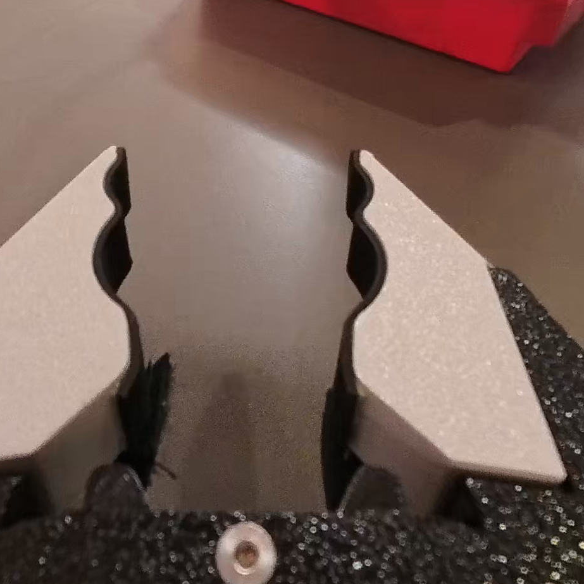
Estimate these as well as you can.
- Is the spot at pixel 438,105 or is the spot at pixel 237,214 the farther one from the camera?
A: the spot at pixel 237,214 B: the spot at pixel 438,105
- B
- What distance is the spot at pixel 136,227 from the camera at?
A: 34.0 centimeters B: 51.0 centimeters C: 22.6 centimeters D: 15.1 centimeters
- C
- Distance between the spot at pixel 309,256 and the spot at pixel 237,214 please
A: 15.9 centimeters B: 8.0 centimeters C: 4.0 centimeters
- C
